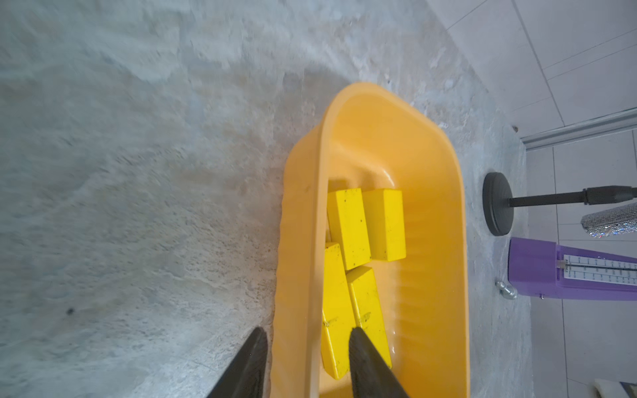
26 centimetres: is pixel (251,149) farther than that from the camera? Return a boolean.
False
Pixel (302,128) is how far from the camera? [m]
0.179 metres
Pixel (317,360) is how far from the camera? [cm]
10.2 centimetres
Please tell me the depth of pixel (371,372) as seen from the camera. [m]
0.067 metres
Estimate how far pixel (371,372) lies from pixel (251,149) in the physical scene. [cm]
13.5 centimetres
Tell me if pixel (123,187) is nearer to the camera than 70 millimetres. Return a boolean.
False
